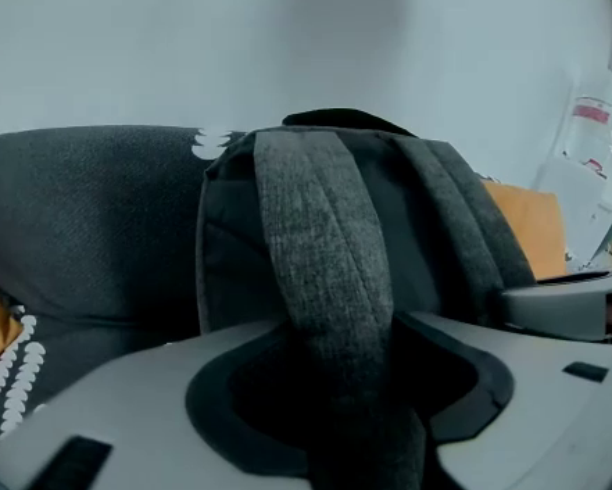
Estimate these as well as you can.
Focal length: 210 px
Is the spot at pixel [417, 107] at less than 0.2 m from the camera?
no
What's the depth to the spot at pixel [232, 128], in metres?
The estimated depth of the spot at pixel [232, 128] from the camera is 0.267 m.
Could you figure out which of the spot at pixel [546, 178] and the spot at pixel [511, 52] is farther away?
Comparing how far the spot at pixel [546, 178] and the spot at pixel [511, 52] are from the camera, the farther is the spot at pixel [546, 178].
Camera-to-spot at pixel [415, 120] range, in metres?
The z-distance from the camera to the spot at pixel [415, 120] is 0.310 m.
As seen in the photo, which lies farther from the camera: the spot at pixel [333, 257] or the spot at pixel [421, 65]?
Looking at the spot at pixel [333, 257] and the spot at pixel [421, 65], the one further back is the spot at pixel [421, 65].
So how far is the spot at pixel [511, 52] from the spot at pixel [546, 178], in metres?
A straight line from the spot at pixel [511, 52] to the spot at pixel [546, 178] would be 0.570 m long.
